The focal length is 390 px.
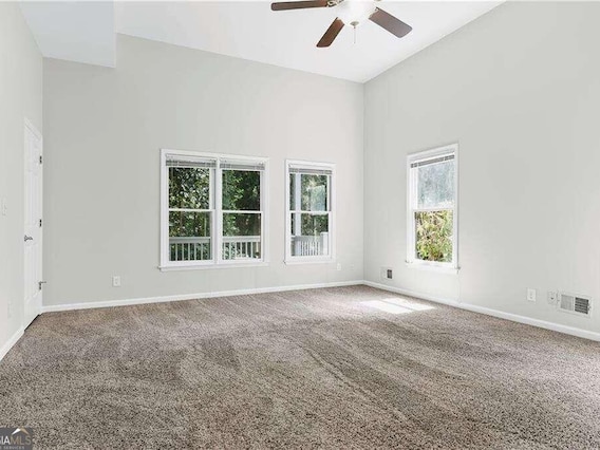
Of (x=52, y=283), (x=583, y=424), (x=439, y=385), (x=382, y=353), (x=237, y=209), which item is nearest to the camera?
(x=583, y=424)

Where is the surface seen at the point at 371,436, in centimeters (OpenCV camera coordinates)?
(35, 104, 193)

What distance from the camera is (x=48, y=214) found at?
4661 mm

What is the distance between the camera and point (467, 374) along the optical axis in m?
2.73

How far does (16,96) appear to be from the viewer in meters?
3.47

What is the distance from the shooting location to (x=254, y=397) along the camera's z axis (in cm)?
235

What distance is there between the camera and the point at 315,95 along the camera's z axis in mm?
6319

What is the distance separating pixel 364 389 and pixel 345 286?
393 centimetres

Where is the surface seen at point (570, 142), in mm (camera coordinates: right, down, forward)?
(2579, -789, 3718)

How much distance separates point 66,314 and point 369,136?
5019 millimetres

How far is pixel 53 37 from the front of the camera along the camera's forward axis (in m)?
4.17

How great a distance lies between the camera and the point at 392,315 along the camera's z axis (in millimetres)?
4488

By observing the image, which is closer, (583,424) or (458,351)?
(583,424)

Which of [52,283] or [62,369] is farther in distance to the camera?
[52,283]

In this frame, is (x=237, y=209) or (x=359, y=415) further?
(x=237, y=209)

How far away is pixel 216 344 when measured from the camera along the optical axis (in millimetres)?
3387

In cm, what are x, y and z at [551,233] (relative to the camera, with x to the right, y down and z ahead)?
(251, 9, 389)

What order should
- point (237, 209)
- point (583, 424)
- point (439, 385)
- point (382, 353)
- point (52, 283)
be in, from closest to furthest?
point (583, 424) < point (439, 385) < point (382, 353) < point (52, 283) < point (237, 209)

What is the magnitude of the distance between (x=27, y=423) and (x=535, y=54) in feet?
16.9

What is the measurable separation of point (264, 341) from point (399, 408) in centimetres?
153

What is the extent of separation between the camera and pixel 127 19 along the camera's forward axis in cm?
467

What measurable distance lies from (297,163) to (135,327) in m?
3.39

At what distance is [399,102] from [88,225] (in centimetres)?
461
